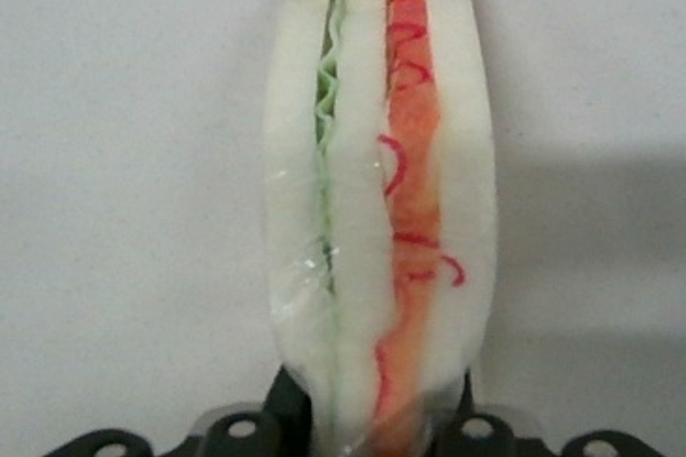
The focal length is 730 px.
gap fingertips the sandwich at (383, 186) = 50 mm
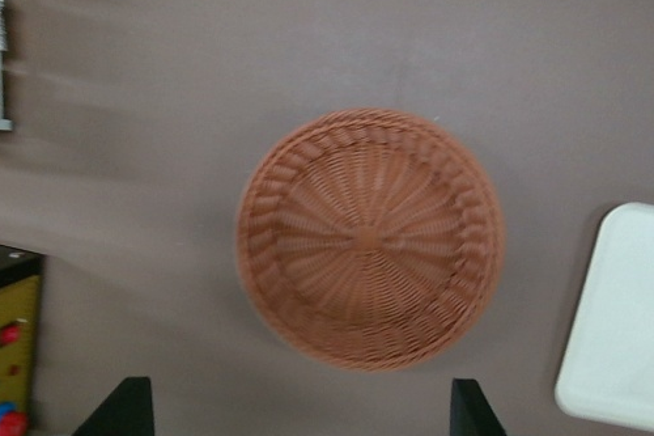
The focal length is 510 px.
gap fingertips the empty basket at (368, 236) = 439 mm
